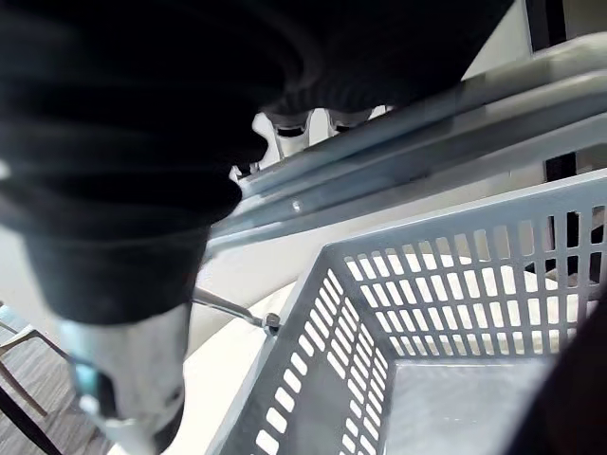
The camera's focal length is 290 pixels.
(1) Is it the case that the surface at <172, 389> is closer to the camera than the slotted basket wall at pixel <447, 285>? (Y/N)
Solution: Y
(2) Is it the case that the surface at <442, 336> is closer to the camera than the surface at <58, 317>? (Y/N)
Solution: N
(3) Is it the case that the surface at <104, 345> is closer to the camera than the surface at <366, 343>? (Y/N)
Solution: Y
